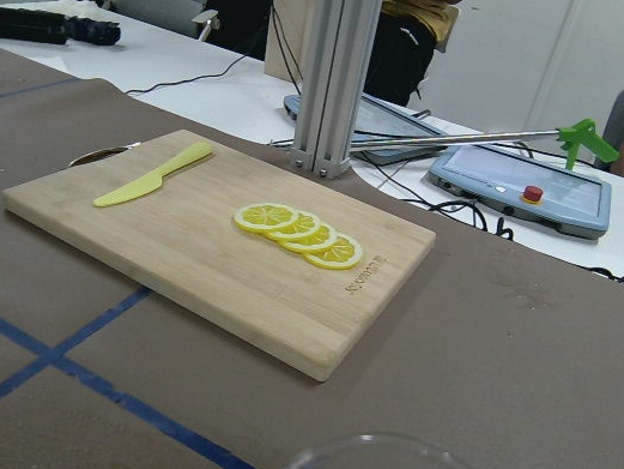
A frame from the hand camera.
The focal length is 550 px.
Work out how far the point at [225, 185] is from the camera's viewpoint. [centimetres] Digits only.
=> 56.5
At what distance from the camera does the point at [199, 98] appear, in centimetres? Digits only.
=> 112.4
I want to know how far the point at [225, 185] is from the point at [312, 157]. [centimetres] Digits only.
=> 12.4
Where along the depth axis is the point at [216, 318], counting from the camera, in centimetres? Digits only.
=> 40.8
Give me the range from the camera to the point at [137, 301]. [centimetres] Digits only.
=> 42.0
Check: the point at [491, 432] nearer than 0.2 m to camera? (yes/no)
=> No.
